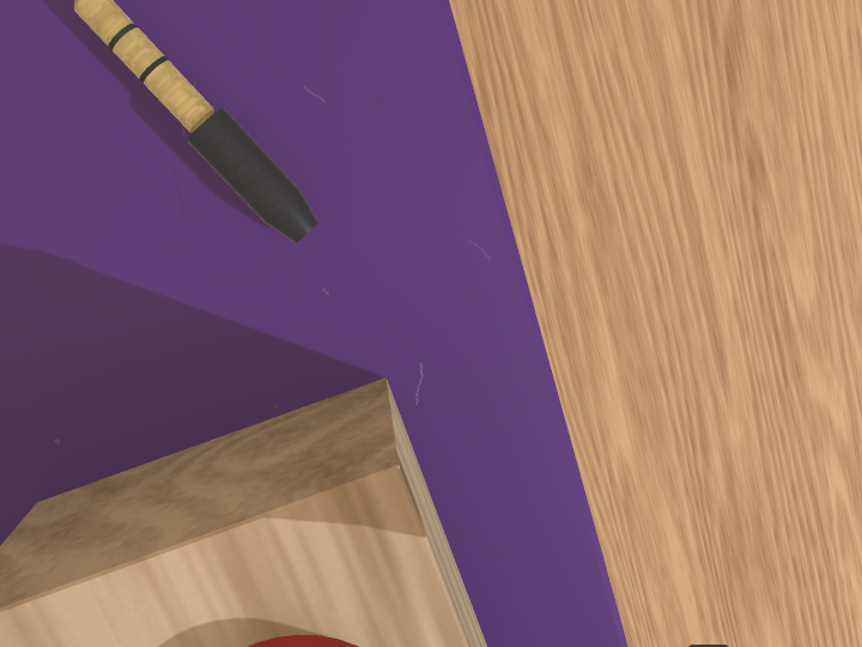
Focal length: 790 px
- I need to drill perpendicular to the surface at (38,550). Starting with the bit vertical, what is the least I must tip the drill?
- ~90 degrees
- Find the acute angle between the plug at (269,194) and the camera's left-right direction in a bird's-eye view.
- ~49 degrees
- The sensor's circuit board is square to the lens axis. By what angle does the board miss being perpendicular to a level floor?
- ~75 degrees
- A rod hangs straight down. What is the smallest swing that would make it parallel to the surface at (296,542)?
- ~90 degrees
